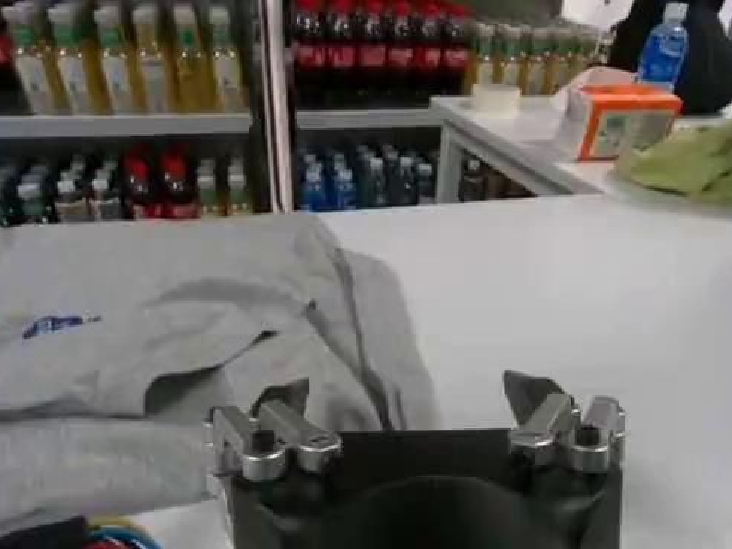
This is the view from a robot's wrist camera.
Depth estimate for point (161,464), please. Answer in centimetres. 22.6 centimetres.
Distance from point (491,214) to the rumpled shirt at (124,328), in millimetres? 345 millimetres.
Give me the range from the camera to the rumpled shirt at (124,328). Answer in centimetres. 31.3 centimetres.
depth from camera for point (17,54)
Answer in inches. 39.2 inches.
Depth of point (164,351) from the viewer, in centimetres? 29.5 centimetres.
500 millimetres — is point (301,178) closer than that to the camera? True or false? False.
